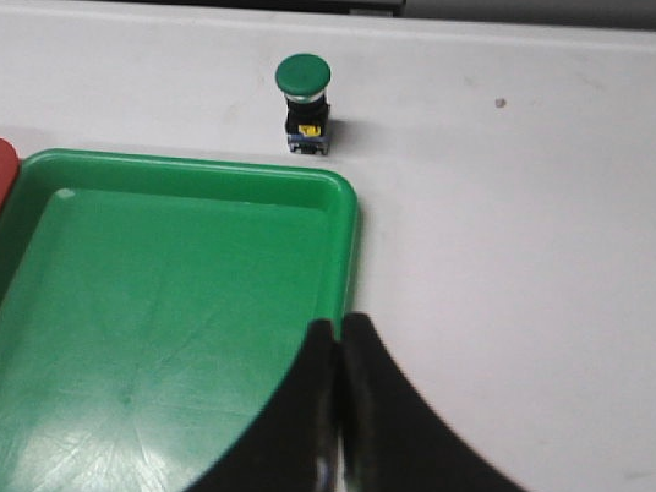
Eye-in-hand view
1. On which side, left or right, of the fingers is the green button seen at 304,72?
left
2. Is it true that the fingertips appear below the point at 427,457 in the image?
No.
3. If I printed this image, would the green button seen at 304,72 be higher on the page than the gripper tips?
Yes.
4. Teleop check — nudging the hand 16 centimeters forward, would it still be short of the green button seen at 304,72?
Yes.
